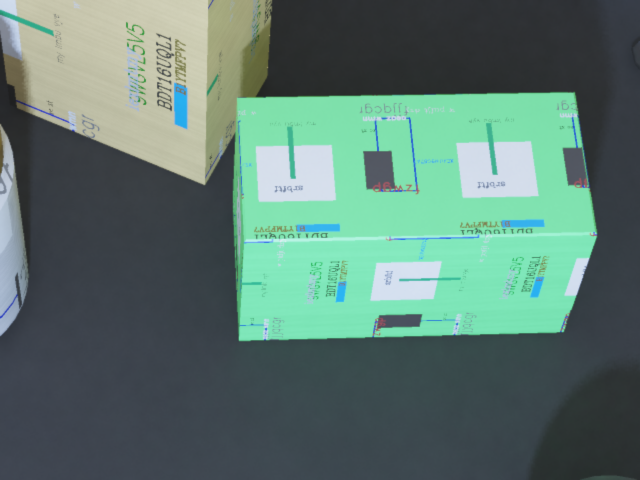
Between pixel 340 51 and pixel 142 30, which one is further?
pixel 340 51

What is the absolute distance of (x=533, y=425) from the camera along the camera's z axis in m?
0.772

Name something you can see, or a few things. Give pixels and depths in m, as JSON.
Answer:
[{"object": "box", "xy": [409, 215], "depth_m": 0.728}]

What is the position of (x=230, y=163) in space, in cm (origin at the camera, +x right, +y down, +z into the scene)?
(-3.8, -3.2, 82.8)

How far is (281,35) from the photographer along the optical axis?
0.864 m

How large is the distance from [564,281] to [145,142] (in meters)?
0.184

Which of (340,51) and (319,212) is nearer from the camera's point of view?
(319,212)

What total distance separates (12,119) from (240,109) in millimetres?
131

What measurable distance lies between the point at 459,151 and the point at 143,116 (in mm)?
136

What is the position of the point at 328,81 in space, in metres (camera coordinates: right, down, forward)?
(0.004, -0.069, 0.853)

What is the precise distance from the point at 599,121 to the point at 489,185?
131 millimetres

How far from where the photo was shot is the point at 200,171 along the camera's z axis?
813 mm

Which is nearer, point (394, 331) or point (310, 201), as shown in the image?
point (310, 201)

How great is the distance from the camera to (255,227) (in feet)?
2.366

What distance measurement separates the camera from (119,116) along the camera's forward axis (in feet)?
2.641

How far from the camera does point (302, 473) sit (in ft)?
2.479

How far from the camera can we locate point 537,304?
77.3 centimetres

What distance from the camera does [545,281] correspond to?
0.757m
